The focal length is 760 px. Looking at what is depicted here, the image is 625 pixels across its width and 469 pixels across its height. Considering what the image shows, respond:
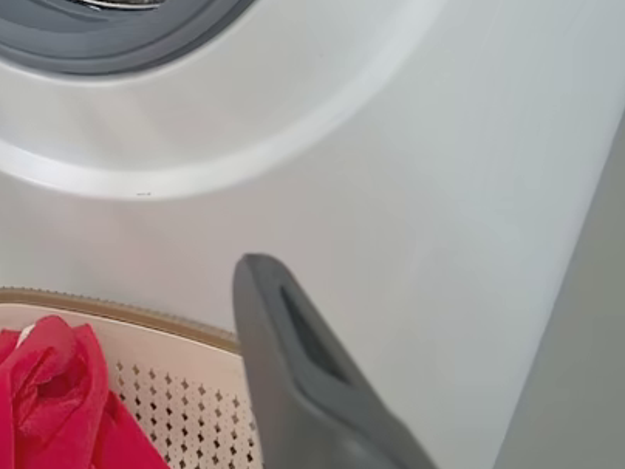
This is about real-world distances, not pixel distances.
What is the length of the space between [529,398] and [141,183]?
1.278 ft

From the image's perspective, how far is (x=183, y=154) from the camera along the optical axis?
473mm

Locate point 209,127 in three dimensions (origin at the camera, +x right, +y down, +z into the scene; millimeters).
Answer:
(-60, -63, 457)

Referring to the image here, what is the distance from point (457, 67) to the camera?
0.375 meters

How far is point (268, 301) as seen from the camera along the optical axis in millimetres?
99

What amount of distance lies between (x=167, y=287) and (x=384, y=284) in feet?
0.485

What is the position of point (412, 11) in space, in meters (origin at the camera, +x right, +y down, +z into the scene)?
(0.042, -0.101, 0.376)

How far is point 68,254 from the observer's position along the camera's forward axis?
0.539m

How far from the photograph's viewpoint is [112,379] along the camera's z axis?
22.22 inches

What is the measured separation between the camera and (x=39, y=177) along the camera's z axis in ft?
1.660

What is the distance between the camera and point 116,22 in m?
0.442

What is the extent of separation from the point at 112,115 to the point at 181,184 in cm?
6.5

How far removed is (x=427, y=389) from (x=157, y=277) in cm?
18.0

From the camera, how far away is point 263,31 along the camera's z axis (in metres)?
0.413

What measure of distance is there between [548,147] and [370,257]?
11.1 cm

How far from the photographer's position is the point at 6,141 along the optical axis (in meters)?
0.514

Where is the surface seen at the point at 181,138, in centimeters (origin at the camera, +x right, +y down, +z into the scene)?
(-7.8, -5.8, 46.7)

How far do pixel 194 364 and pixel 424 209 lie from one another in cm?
20.6
